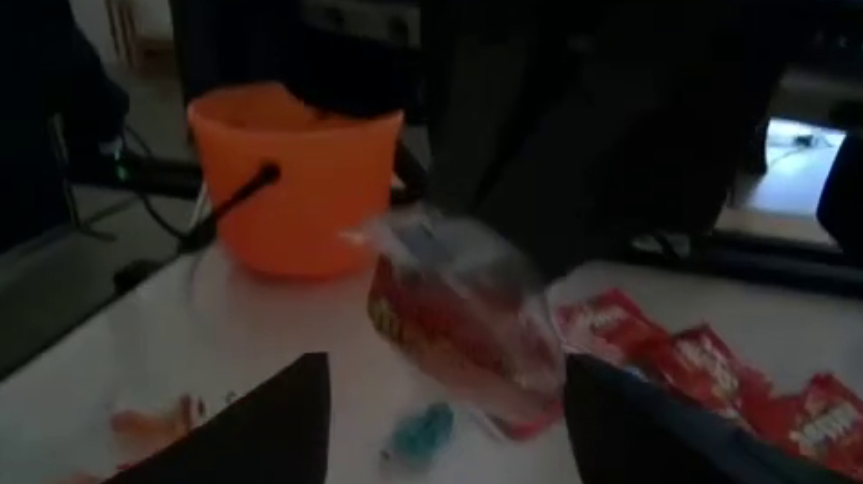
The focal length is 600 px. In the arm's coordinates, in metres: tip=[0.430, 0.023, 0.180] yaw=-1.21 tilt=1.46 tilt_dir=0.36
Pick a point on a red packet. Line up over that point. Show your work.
Red packet: pixel (822, 424)
Going straight down, the gripper lands at: (454, 377)
Error right in the picture ≈ 0.237 m
Error up in the picture ≈ 0.179 m, ignoring height (the point only appears below the landing spot because of the viewpoint)
Picture right, in the arm's axes = (cos(yaw), sin(yaw)) = (cos(-1.21), sin(-1.21)) = (0.353, -0.936)
Picture up, in the arm's axes = (-sin(yaw), cos(yaw)) = (0.936, 0.353)
Move = error right × picture right + error up × picture up = 0.237 × (0.353, -0.936) + 0.179 × (0.936, 0.353) = (0.251, -0.159) m
Goal = tip + move = (0.430, 0.023) + (0.251, -0.159) = (0.681, -0.136) m
Distance to move = √(0.251² + (-0.159)²) = 0.297 m
Already lined up (within 0.02 m)? 0.297 ≥ 0.02, so no
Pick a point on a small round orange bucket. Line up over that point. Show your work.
Small round orange bucket: pixel (315, 139)
Going straight down, the gripper lands at: (454, 377)
Error right in the picture ≈ -0.070 m
Error up in the picture ≈ 0.338 m
Picture right, in the arm's axes = (cos(yaw), sin(yaw)) = (cos(-1.21), sin(-1.21)) = (0.353, -0.936)
Picture up, in the arm's axes = (-sin(yaw), cos(yaw)) = (0.936, 0.353)
Move = error right × picture right + error up × picture up = -0.070 × (0.353, -0.936) + 0.338 × (0.936, 0.353) = (0.292, 0.185) m
Goal = tip + move = (0.430, 0.023) + (0.292, 0.185) = (0.722, 0.208) m
Distance to move = √(0.292² + 0.185²) = 0.346 m
Already lined up (within 0.02 m)? 0.346 ≥ 0.02, so no
